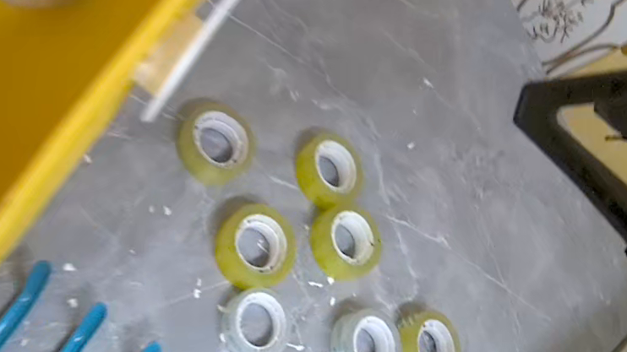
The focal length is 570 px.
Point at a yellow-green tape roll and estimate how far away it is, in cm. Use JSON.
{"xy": [252, 240], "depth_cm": 36.7}
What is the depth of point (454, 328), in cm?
41.3
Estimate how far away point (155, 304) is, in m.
0.323
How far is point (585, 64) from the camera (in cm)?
64.8
